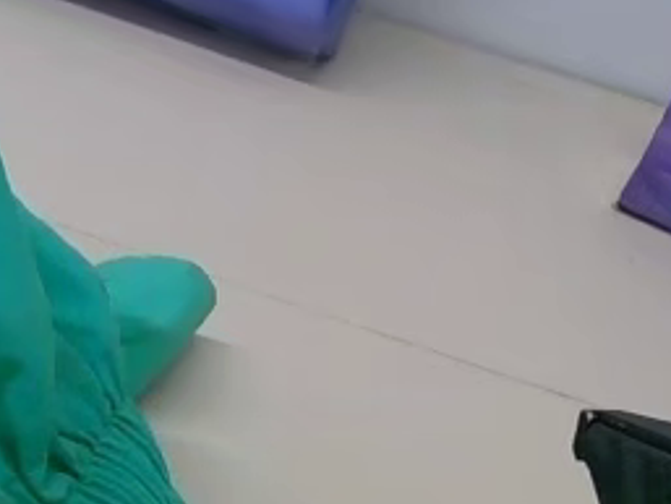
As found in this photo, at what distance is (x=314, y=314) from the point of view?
0.997 feet

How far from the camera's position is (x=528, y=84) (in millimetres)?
610

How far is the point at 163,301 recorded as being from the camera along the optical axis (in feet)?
0.801

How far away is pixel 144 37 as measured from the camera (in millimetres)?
484

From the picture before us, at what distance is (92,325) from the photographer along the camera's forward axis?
0.624 ft

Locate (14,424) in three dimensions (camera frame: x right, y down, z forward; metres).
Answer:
(-0.052, 0.028, 0.161)

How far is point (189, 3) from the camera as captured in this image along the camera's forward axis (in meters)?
0.492

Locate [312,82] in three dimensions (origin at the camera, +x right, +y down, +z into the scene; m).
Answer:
(-0.013, -0.079, 0.499)

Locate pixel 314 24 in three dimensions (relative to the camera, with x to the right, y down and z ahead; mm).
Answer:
(-11, -103, 487)

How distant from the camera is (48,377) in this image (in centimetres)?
16.9

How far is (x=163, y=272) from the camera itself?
0.255 metres

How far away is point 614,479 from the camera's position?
103 millimetres
